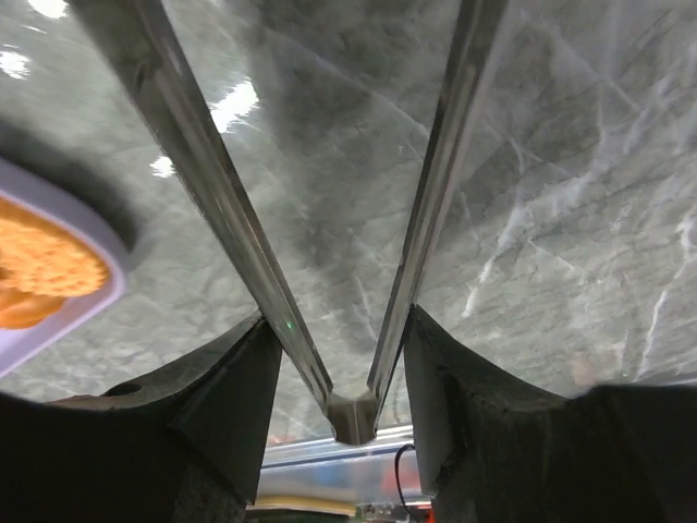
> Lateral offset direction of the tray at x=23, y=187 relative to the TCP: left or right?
Left, that's it.
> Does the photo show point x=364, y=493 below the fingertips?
Yes.
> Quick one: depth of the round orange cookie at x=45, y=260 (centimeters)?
About 13.2 cm from the camera.
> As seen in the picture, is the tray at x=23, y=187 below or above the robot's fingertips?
In the picture, the tray at x=23, y=187 is above the robot's fingertips.
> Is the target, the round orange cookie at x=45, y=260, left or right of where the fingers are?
The answer is left.
